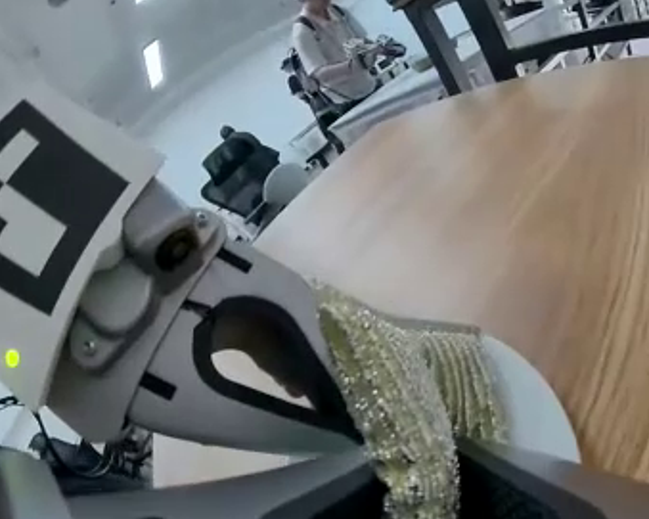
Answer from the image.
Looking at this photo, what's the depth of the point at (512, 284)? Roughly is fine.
14 centimetres.
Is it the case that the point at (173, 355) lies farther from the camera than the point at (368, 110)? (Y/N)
N.
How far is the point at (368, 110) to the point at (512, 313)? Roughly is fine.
148 centimetres.
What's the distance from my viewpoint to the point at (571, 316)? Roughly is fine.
10 centimetres.
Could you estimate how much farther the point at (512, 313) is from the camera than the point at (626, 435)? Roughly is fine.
7 centimetres.
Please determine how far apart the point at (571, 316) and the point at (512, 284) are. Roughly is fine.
4 centimetres.
